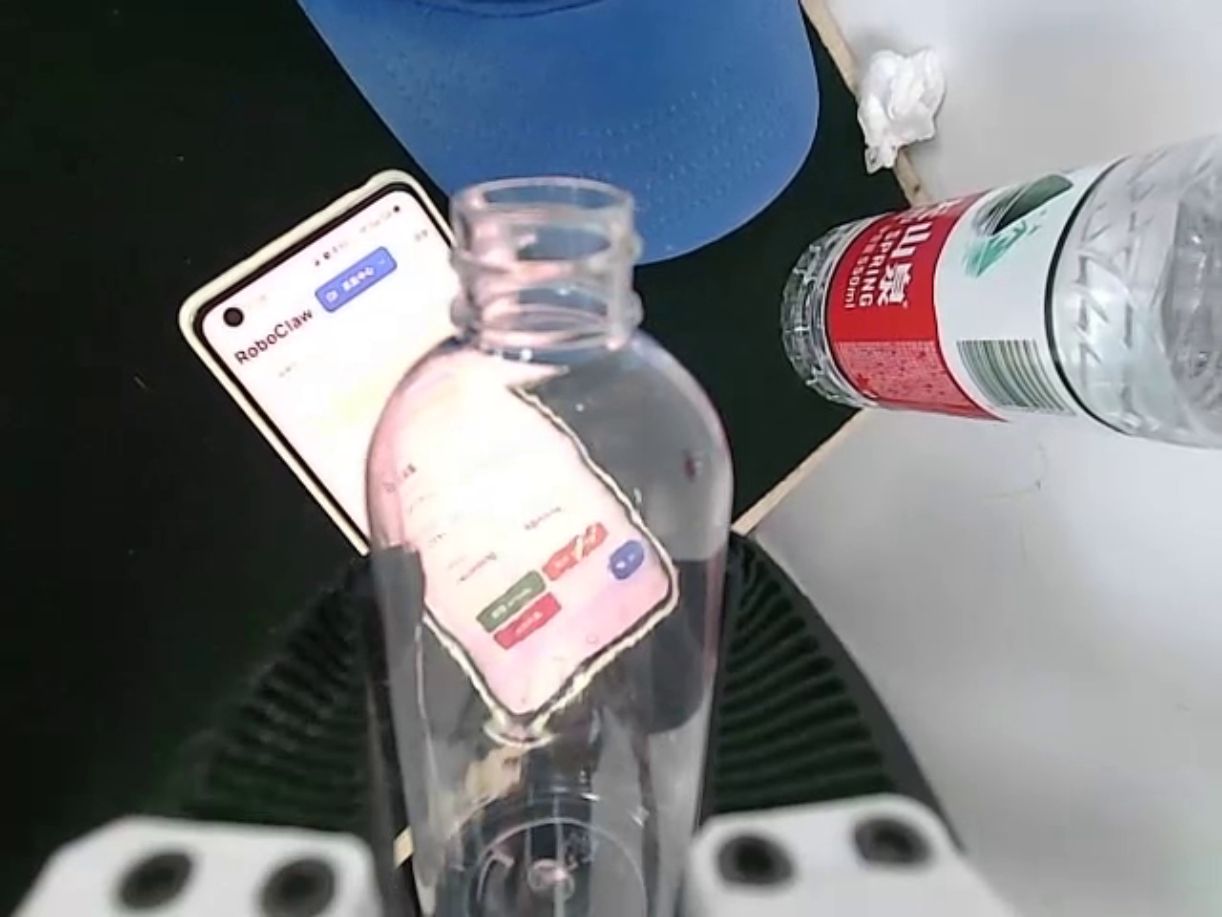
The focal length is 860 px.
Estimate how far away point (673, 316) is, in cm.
28.1
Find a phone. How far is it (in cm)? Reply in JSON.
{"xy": [327, 325], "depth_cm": 24.1}
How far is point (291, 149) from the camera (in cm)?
23.6
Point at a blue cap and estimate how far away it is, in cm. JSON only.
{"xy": [575, 98], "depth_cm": 24.3}
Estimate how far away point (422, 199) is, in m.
0.25
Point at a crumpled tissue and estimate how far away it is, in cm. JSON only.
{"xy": [902, 98], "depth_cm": 28.3}
